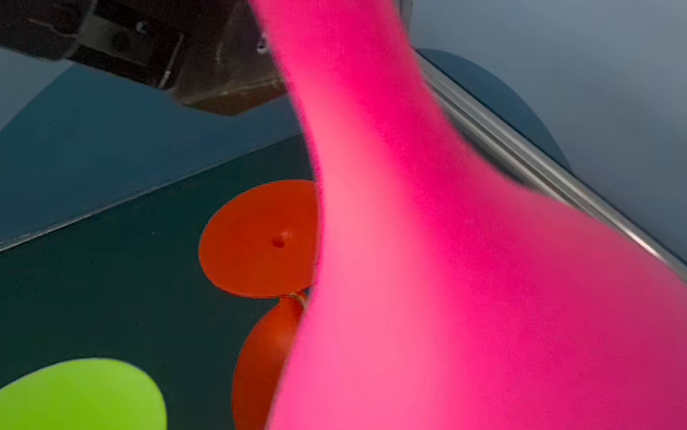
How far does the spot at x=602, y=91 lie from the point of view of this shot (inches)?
About 23.9 in from the camera.
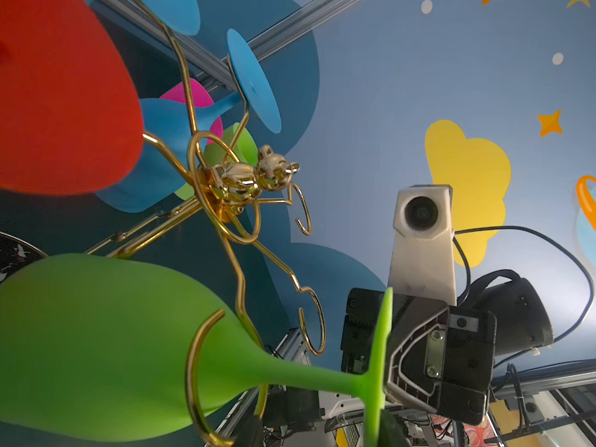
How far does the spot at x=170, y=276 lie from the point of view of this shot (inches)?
About 5.4 in from the camera.
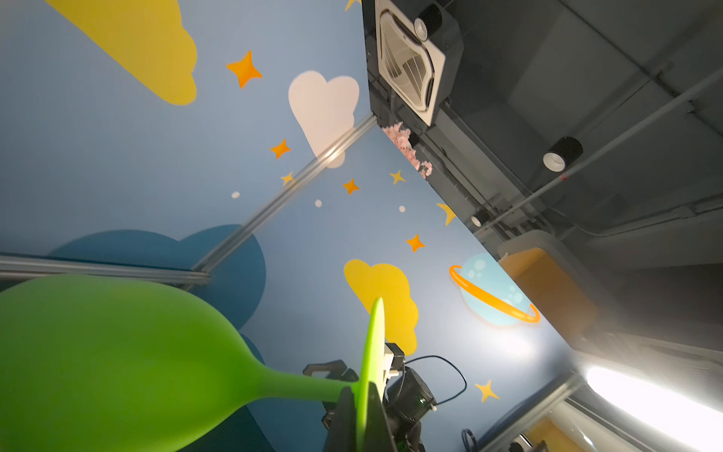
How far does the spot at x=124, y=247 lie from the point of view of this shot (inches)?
About 25.8 in from the camera.
